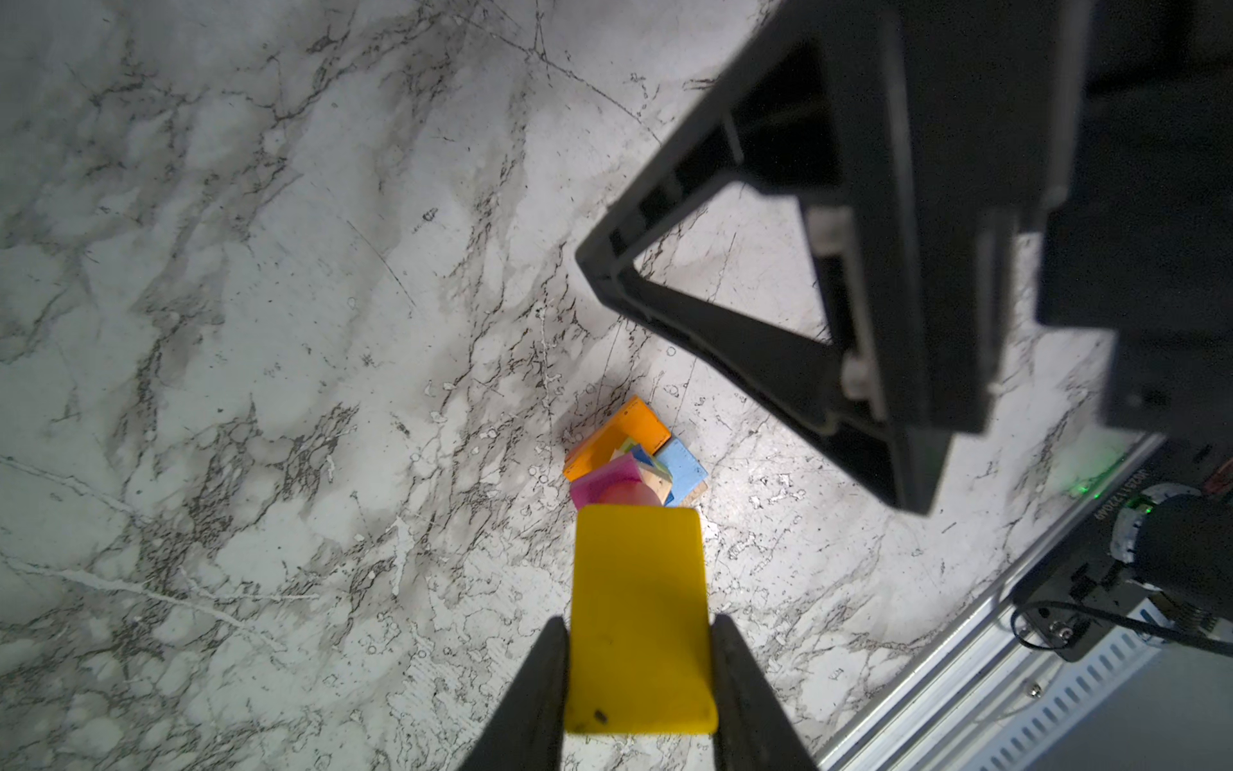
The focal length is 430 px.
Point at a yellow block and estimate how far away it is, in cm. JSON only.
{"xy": [639, 619], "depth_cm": 8.9}
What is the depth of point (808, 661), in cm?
30.3
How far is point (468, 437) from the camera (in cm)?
26.0
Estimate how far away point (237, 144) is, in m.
0.227
